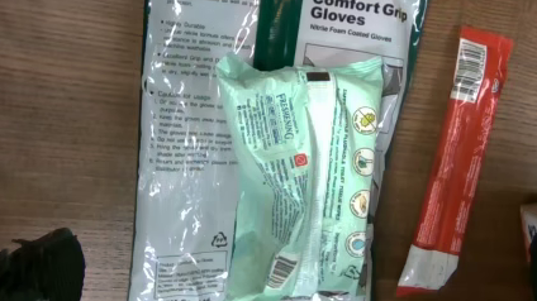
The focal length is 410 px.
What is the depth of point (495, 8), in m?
0.226
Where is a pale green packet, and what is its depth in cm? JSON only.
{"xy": [299, 109], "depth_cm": 18.0}
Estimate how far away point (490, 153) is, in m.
0.237
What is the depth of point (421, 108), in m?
0.228
